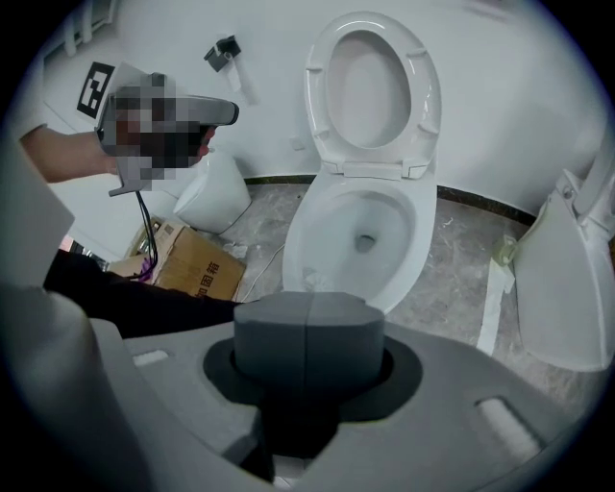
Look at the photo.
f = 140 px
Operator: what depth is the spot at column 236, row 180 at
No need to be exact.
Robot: 106 cm
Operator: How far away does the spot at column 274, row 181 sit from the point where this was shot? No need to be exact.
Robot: 130 cm
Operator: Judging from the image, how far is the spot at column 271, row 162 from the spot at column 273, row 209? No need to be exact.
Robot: 41 cm
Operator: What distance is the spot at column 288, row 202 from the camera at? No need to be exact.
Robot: 112 cm
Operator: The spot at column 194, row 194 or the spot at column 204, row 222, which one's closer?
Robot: the spot at column 194, row 194
